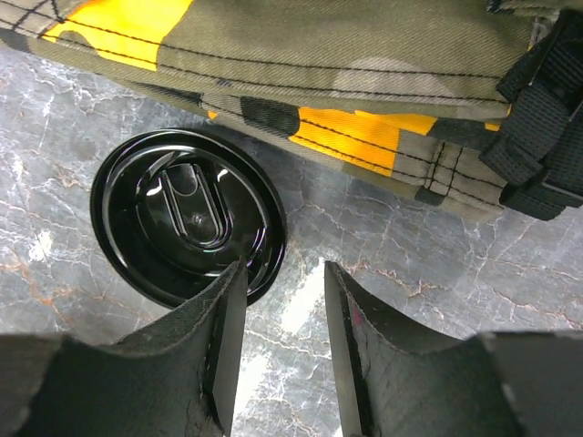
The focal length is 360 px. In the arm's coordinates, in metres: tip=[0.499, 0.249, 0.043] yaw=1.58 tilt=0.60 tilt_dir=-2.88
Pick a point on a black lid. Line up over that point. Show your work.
Black lid: pixel (183, 205)
Going straight down, the gripper lands at: (294, 246)
Error right in the picture ≈ -0.053 m
Error up in the picture ≈ 0.020 m
Picture right, in the arm's axes = (cos(yaw), sin(yaw)) = (cos(1.58), sin(1.58)) = (-0.009, 1.000)
Picture up, in the arm's axes = (-sin(yaw), cos(yaw)) = (-1.000, -0.009)
Move = error right × picture right + error up × picture up = -0.053 × (-0.009, 1.000) + 0.020 × (-1.000, -0.009) = (-0.020, -0.053) m
Target = tip + move = (0.499, 0.249) + (-0.020, -0.053) = (0.479, 0.196) m
Length of the move = √((-0.020)² + (-0.053)²) = 0.057 m
Already lined up (within 0.02 m)? 0.057 ≥ 0.02, so no
